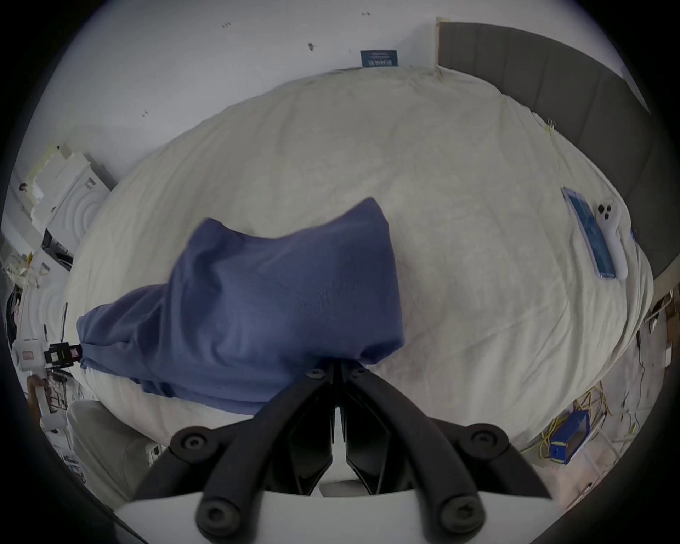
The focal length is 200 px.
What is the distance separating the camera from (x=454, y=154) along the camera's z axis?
205 millimetres

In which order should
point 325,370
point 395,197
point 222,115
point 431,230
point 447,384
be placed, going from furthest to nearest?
point 222,115
point 395,197
point 431,230
point 447,384
point 325,370

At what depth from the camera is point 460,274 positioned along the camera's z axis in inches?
5.71

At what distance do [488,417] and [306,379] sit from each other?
140 millimetres

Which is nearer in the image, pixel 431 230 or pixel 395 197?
pixel 431 230

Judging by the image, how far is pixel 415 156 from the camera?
212mm

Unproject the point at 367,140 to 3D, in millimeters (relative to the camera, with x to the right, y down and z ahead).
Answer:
(38, -184, 241)

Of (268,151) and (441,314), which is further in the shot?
(268,151)

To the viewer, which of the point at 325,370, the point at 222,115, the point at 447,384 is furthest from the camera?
the point at 222,115

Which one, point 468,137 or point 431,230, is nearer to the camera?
point 431,230

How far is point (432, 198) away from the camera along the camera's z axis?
181 millimetres

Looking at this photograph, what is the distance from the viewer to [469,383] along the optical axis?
111mm

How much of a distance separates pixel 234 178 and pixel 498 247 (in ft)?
1.12

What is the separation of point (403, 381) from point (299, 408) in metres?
0.09

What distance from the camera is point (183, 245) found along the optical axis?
21.3cm

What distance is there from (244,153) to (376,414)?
389mm

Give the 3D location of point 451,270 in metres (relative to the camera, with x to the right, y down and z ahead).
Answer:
(0.090, -0.002, 0.148)

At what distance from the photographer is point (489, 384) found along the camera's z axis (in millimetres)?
106

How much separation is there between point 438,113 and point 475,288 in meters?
0.33

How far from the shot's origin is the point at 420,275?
151 millimetres

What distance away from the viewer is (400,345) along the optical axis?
5.13 inches

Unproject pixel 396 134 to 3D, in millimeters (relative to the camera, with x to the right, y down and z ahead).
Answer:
(81, -198, 239)

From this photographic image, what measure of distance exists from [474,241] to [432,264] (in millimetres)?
51
